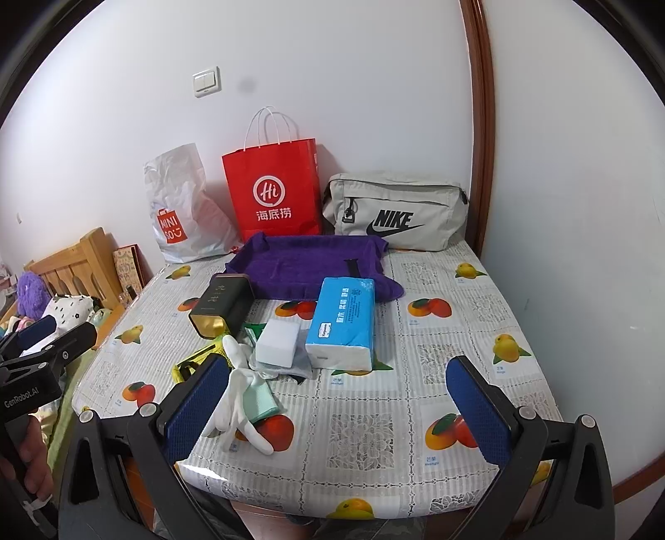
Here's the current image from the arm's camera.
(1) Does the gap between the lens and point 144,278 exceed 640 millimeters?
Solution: Yes
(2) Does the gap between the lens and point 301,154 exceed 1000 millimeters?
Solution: No
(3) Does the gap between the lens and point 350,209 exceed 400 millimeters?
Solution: Yes
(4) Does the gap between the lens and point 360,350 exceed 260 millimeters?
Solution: Yes
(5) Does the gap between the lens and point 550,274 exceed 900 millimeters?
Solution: No
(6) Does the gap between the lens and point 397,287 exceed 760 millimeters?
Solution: No
